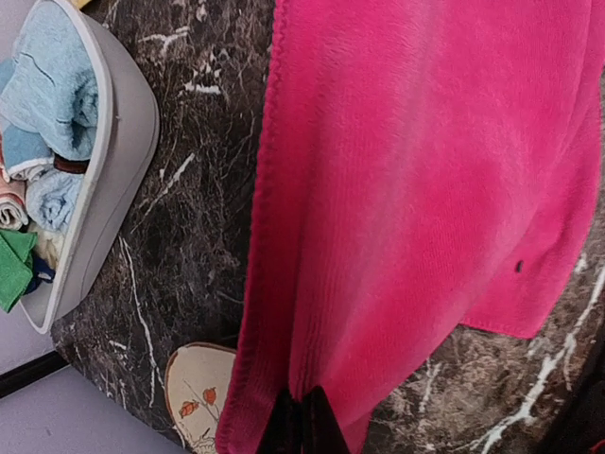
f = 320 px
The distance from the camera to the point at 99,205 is 22.2 centimetres.
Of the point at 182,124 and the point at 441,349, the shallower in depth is the point at 441,349.
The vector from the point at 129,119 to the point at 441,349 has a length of 27.0 centimetres.
